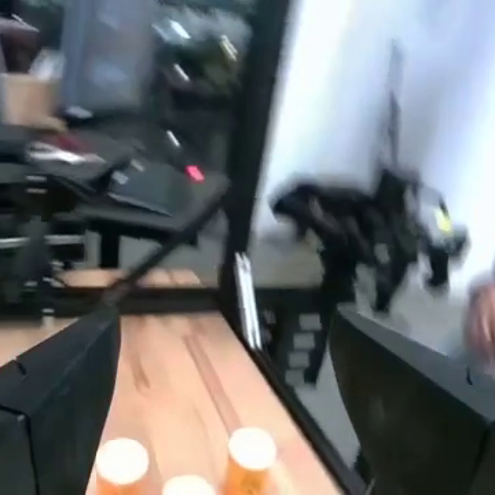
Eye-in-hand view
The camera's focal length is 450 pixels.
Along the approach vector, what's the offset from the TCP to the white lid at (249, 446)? 25.3 cm
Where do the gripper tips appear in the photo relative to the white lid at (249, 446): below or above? above
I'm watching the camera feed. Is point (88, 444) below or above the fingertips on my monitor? below
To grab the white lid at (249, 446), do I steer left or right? right
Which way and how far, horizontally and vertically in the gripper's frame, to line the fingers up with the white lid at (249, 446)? right: 5.0 cm, down: 27.8 cm
